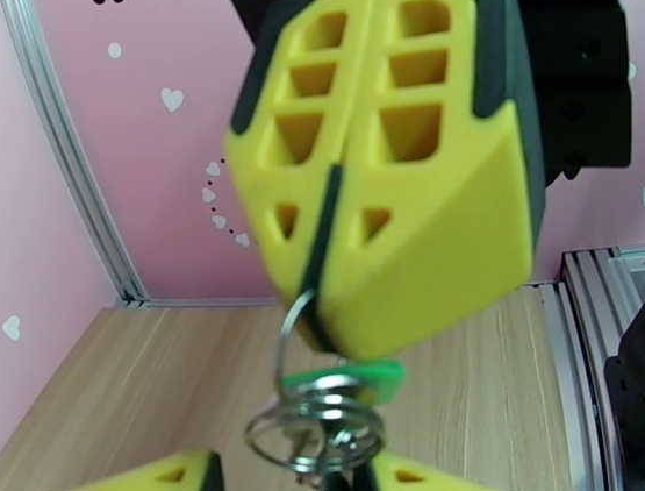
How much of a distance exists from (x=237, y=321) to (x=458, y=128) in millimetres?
646

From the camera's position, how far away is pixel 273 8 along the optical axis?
0.312ft

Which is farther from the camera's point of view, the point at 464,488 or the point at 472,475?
the point at 472,475

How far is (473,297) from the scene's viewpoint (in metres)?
0.073

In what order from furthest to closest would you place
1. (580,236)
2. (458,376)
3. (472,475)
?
1. (580,236)
2. (458,376)
3. (472,475)

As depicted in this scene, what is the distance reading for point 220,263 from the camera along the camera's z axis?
0.787 metres

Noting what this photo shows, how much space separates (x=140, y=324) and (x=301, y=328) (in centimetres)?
72.4

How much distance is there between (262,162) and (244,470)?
18.16 inches

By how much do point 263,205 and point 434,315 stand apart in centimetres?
3.0

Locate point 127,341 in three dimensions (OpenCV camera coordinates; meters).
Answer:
(-0.294, 0.148, 0.690)

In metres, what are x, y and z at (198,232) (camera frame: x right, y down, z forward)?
(-0.197, -0.021, 0.764)

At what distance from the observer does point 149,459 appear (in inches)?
19.31

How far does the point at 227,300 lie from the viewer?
81.7 centimetres

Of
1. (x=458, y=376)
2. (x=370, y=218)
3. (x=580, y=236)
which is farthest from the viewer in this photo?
(x=580, y=236)

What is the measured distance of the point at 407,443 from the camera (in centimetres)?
45.1

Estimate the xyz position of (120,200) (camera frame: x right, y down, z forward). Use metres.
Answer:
(-0.336, -0.073, 0.765)

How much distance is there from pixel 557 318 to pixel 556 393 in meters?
0.131

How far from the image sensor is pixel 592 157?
0.364 feet

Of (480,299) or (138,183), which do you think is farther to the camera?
(138,183)

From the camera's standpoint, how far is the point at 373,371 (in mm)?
79

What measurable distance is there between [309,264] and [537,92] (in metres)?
0.080

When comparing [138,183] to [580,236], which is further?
[138,183]

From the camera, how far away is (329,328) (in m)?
0.065
